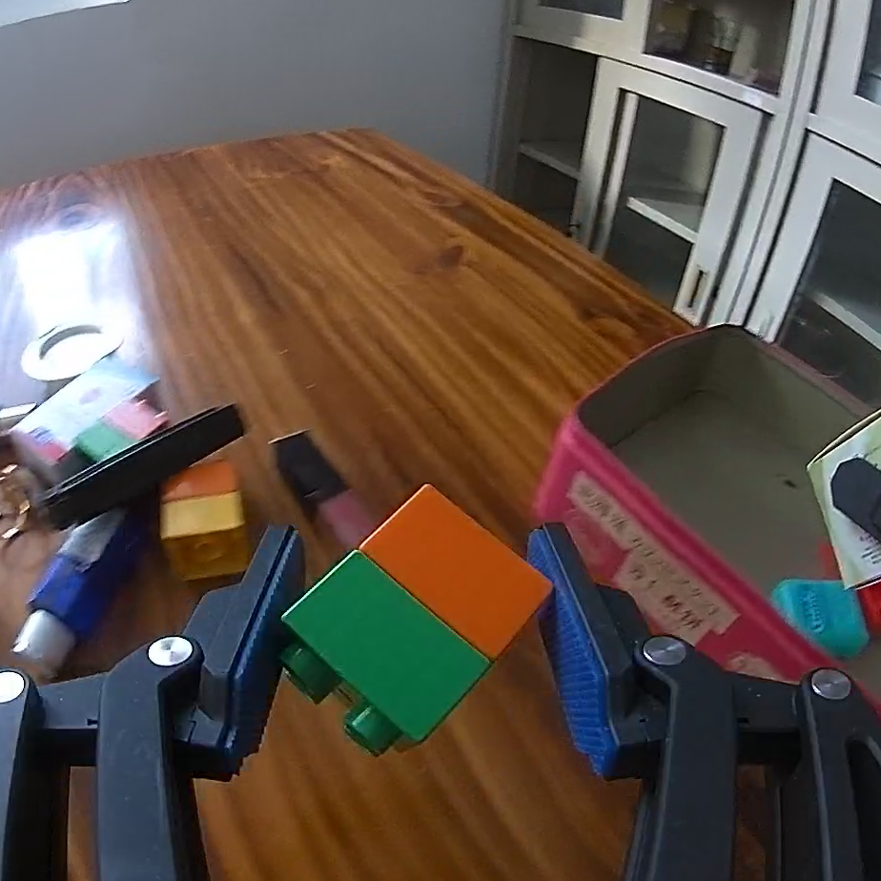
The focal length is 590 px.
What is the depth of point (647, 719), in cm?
6.6
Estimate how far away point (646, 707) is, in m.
0.068
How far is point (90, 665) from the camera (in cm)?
19.2
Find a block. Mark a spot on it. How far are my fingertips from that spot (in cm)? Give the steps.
Where the fingertips would meet: at (409, 540), depth ≈ 13.1 cm
Block: at (433, 548), depth ≈ 10.1 cm
Forward = object depth - fingertip depth = 10.1 - 13.1 = -3.0 cm
Right of the fingertips ≈ 0.4 cm
Down from the fingertips ≈ -0.6 cm
Total distance = √(forward² + right² + down²) = √((-3.0)² + 0.4² + (-0.6)²) = 3.1 cm
